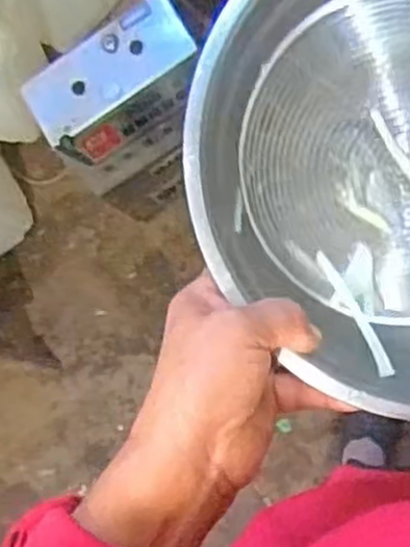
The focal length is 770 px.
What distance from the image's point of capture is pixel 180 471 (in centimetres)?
31.3

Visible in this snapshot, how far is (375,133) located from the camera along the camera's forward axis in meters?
0.413

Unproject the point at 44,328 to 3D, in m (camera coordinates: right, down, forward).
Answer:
(-0.288, 0.104, 1.431)

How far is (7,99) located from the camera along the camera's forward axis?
1245 millimetres

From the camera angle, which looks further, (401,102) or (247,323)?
(401,102)

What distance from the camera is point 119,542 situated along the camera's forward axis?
0.309m

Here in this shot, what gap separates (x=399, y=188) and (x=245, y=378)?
0.504ft

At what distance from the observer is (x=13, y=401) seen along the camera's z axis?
142.1 centimetres

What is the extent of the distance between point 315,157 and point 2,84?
91.2 cm

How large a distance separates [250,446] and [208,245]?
9.7cm

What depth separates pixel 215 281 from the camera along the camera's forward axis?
0.368 m

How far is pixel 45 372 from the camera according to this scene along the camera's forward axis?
4.689 ft

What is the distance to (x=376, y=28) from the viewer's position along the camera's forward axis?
15.51 inches

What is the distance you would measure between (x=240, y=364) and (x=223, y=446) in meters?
0.036

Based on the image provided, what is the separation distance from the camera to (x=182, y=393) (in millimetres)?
320

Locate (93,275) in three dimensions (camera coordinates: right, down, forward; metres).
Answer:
(-0.204, 0.008, 1.472)

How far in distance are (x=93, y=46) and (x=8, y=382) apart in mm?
612

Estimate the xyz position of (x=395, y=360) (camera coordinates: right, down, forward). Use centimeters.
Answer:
(10.2, 4.7, 40.1)

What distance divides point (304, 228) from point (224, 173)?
0.052 metres

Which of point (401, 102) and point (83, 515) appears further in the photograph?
point (401, 102)
